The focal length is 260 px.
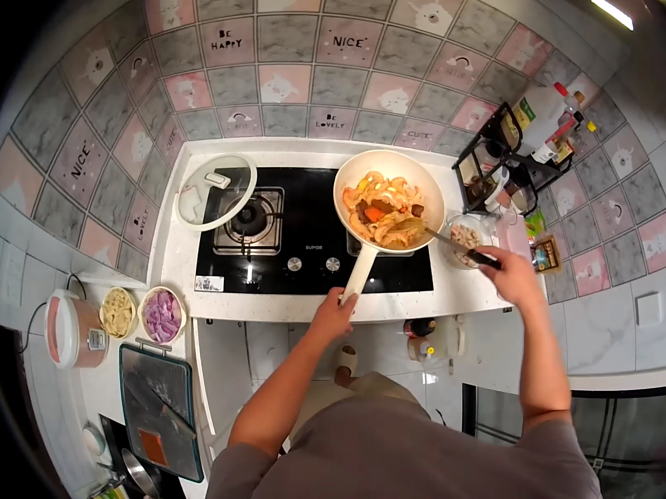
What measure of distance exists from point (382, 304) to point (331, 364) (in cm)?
79.7

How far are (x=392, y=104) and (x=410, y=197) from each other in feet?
0.973

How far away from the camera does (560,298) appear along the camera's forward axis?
64.5cm

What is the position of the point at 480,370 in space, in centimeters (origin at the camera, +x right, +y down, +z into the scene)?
(86.9, 74.4, 123.5)

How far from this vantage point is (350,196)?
2.281ft

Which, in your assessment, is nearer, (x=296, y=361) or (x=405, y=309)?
(x=296, y=361)

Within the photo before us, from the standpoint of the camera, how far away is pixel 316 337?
0.442m

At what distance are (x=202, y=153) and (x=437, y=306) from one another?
3.171 feet

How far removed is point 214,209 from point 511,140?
0.920 meters

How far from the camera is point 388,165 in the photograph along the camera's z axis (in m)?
0.742

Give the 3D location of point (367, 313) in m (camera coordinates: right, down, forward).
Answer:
(0.094, 0.181, 0.699)

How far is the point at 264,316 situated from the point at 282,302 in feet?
0.217

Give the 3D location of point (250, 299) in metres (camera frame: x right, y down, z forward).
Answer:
(-0.231, 0.138, 0.681)

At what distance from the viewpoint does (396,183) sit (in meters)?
0.740

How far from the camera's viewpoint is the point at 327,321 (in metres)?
0.463

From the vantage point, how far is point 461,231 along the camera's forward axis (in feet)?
2.612

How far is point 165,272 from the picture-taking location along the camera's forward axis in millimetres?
680

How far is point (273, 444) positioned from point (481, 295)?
772 millimetres

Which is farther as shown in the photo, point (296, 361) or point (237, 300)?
point (237, 300)

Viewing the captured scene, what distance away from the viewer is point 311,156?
860 mm
